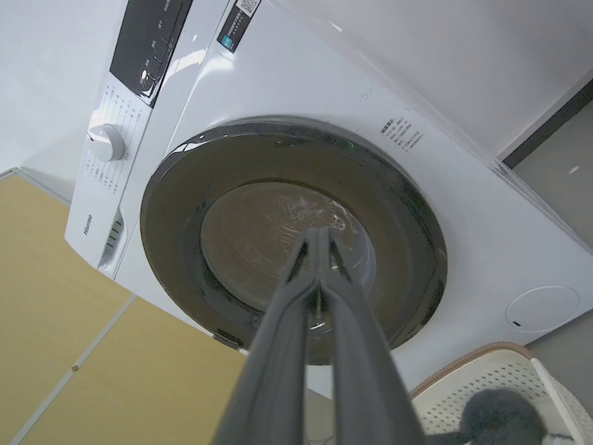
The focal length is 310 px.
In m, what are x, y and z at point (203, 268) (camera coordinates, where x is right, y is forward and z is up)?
(-0.168, 0.564, -0.083)

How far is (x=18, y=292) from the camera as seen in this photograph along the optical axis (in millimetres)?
1027

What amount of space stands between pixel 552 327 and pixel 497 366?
0.427ft

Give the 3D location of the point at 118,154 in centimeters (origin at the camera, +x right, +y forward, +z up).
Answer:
(-27.2, 47.8, 10.5)

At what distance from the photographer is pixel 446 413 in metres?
0.532

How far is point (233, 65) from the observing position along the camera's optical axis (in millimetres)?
369

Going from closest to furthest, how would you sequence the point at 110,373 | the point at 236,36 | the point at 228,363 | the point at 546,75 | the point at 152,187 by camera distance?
the point at 236,36, the point at 152,187, the point at 546,75, the point at 110,373, the point at 228,363

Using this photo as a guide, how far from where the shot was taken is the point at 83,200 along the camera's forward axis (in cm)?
56.7

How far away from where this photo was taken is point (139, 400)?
1009mm

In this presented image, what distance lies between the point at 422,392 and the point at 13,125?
148.5 cm

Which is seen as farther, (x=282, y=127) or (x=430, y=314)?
(x=430, y=314)

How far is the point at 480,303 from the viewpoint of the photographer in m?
0.488

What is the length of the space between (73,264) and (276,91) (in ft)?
3.832

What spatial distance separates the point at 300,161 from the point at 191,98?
0.169m

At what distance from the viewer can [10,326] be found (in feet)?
3.179

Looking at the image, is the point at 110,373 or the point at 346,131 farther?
the point at 110,373

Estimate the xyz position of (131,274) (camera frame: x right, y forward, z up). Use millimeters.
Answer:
(-326, 621, -102)

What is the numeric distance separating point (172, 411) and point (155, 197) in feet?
2.983

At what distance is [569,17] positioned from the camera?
62.5 centimetres

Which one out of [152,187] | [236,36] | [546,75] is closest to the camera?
[236,36]

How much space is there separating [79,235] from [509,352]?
0.788 m

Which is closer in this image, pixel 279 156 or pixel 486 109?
pixel 279 156

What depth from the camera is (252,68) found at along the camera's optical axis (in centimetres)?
36.5
